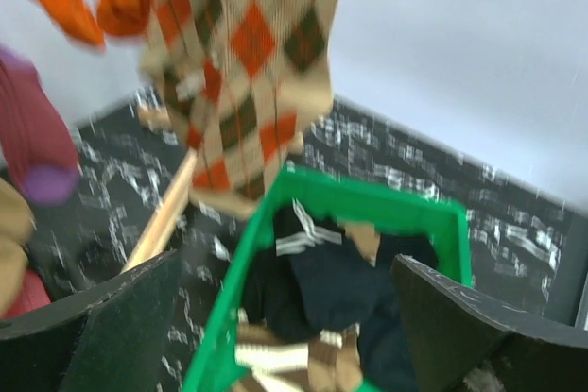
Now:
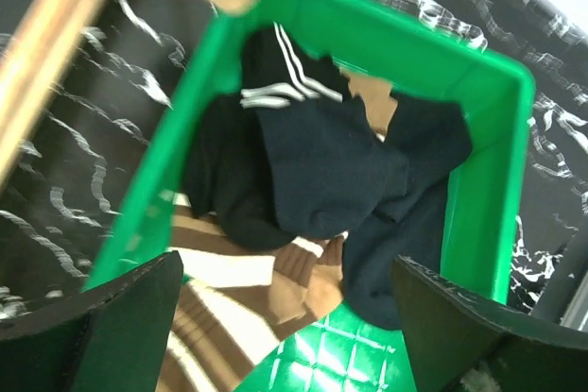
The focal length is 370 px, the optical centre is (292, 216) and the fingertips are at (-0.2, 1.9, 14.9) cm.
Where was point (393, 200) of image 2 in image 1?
[388, 302]
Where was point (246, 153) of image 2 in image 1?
[282, 280]
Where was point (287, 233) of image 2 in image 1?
[315, 328]
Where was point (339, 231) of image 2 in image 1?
[352, 322]
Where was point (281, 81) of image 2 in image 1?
[299, 231]
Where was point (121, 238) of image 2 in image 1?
[205, 348]
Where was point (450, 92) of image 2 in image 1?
[416, 225]
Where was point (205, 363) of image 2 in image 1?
out of view
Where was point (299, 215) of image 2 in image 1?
[321, 314]
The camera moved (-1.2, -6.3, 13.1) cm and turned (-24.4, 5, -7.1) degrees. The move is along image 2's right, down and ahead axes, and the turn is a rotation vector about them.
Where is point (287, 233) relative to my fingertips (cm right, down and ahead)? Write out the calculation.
Match in image 1: (315, 328)
Lens distortion: small
Without the rotation = (315, 328) rotated by (24.4, -5, 7.1) degrees = (278, 167)
Shift in y = 167 - 233 = -66 px
Pixels from centre = 167 - 216 = -49 px
Depth = (focal length · move down - pixels from centre · move ahead) / shift = (370 · (-6.3) - (-49) · 13.1) / (-66) = (-2331 - (-641.9)) / (-66) = -1689.1 / (-66) = 25.6 cm
Right of the camera = (x - centre x) · depth / focal length = (287 - 292) · 25.6 / 370 = -0.3 cm
Down from the camera = (y - centre y) · depth / focal length = (233 - 216) · 25.6 / 370 = 1.2 cm
From the fingertips = (right, down, depth) - fingertips = (-0.3, 1.2, 25.6) - (-0.2, 1.9, 14.9) = (-0.1, -0.7, 10.7) cm
Between the fingers? no
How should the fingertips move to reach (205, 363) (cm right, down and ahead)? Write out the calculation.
Match in image 1: out of view, so can't triangulate
Depth ≈ 24.5 cm
Right of the camera = (x - centre x) · depth / focal length = (205 - 292) · 24.5 / 370 = -5.8 cm
Down from the camera = (y - centre y) · depth / focal length = (363 - 216) · 24.5 / 370 = 9.7 cm
From the fingertips = (right, down, depth) - fingertips = (-5.8, 9.7, 24.5) - (-0.2, 1.9, 14.9) = (-5.6, 7.8, 9.6) cm
Between the fingers? no
